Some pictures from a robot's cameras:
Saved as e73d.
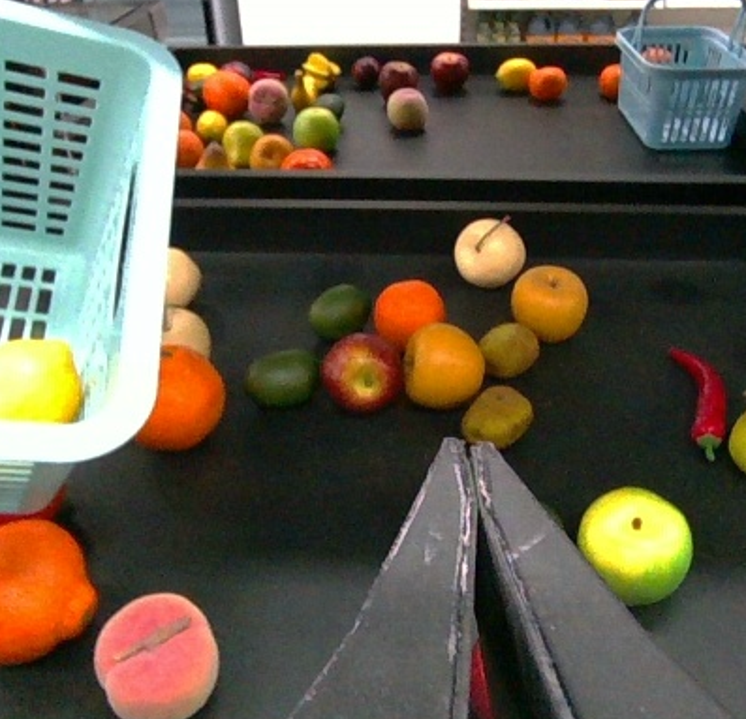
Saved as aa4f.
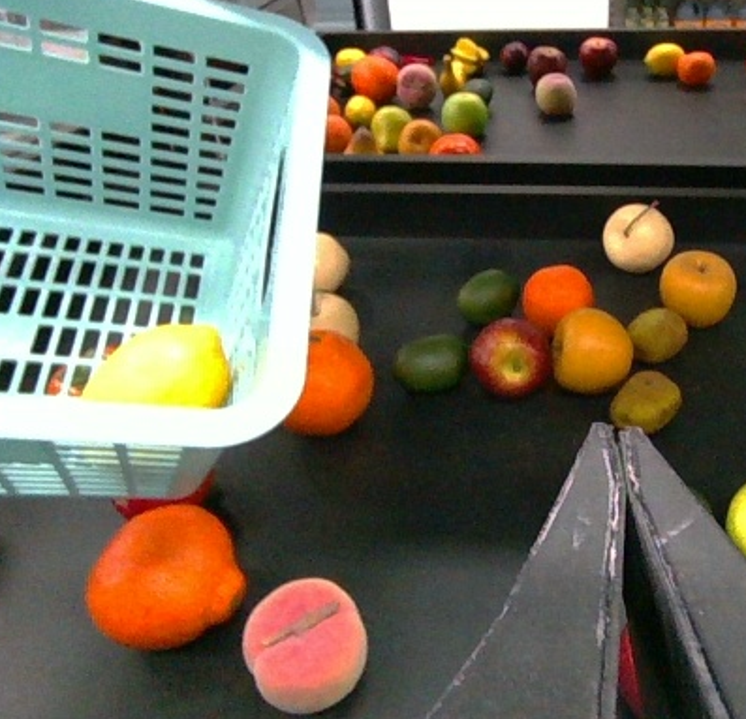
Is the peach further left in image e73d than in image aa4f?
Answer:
yes
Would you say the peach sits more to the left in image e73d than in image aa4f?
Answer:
yes
